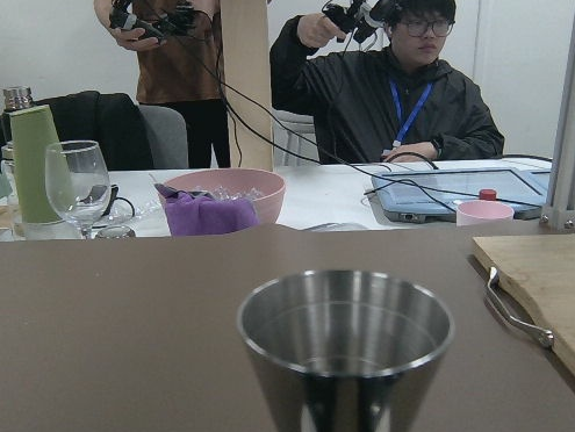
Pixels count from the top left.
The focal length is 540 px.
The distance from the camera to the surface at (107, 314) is 46 cm.
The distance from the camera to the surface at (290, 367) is 11 cm.
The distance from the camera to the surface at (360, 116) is 154 cm.
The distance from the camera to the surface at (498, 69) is 242 cm.
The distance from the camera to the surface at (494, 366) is 38 cm.
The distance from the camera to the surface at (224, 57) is 113 cm.
